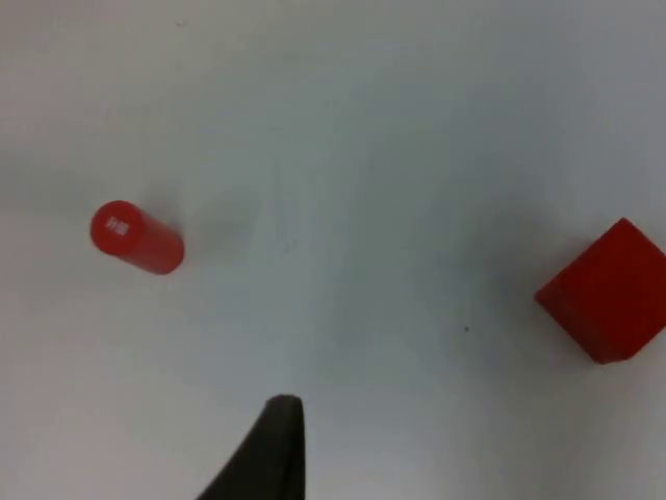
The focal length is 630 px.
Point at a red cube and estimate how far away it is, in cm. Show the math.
Location: (609, 293)
Opposite edges: (579, 254), (654, 336)
Size in pixels = sqrt((654 - 579)^2 + (336 - 254)^2) = 111 px
Physical size: about 5.0 cm
Depth = focal length * physical size / size in pixels = 630 * 5.0 / 111 = 28.4 cm
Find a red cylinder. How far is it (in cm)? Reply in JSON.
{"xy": [135, 236], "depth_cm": 32.7}
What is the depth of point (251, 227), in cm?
38.4
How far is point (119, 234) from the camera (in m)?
0.326
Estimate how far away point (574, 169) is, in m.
0.367
